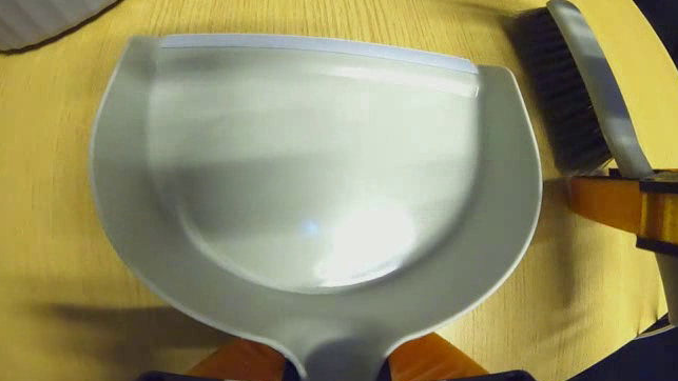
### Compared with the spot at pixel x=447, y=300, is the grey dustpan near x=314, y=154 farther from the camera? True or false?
true

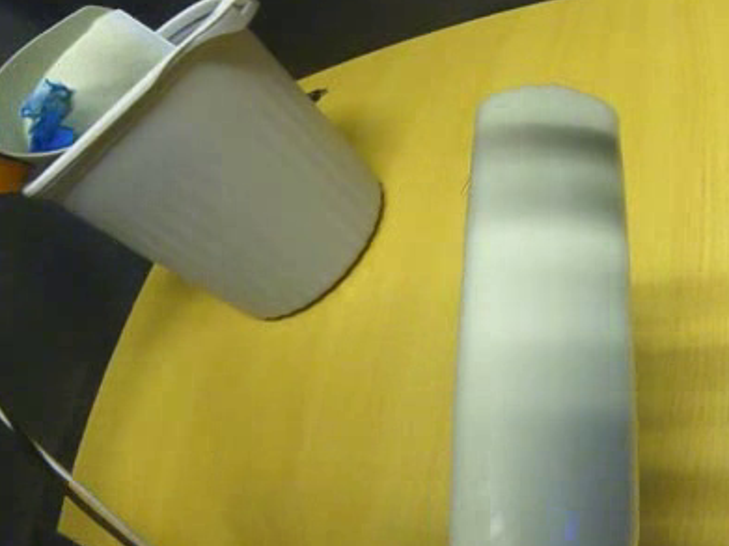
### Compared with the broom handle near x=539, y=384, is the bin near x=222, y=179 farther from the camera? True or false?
true

